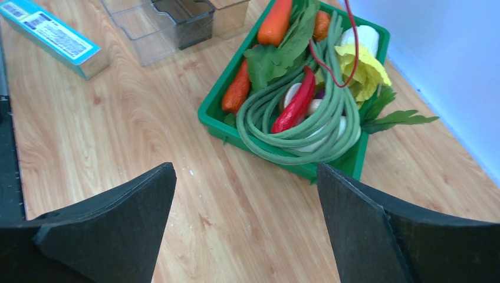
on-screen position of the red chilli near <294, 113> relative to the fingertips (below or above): Above.
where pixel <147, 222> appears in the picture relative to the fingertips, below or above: Below.
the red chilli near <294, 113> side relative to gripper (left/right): Right.
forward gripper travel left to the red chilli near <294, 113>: 0.184 meters.
